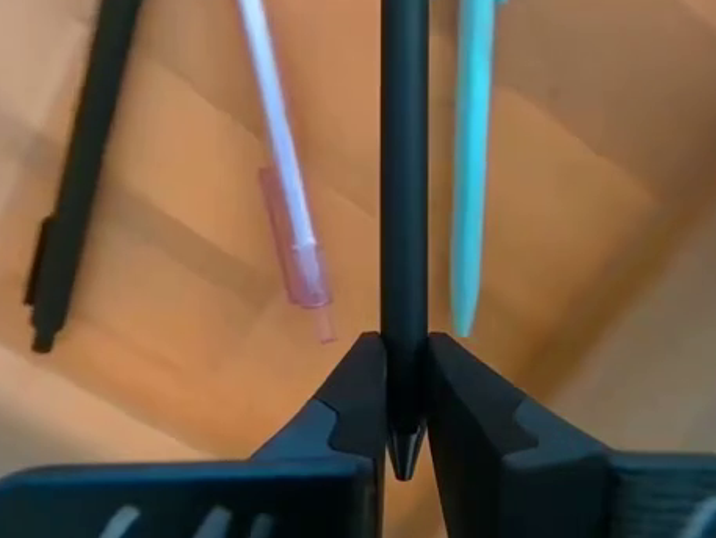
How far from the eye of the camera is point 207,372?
168 millimetres

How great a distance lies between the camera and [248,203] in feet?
0.499

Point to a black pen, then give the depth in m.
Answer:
(82, 165), 0.146 m

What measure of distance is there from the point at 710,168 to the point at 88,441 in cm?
21.7

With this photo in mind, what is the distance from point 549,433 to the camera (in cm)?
6.4

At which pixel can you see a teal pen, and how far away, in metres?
(472, 159), 0.142 metres

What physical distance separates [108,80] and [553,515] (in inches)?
5.83

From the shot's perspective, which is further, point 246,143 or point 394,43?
point 246,143

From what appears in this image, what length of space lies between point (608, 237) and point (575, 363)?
1.60 inches

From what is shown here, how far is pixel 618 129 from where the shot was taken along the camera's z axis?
0.140 metres

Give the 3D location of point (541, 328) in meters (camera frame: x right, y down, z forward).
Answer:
(0.057, 0.018, 0.157)

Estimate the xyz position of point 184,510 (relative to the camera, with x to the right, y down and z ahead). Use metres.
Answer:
(-0.012, 0.017, 0.035)

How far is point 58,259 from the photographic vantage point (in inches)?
6.05

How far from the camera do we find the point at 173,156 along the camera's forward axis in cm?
14.9

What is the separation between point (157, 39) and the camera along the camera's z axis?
0.140 metres

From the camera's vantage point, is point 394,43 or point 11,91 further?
point 11,91

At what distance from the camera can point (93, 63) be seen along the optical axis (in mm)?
139

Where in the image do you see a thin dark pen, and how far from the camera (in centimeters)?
(405,173), 9.7 centimeters

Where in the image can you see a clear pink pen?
(289, 182)

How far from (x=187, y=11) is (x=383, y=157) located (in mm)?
81
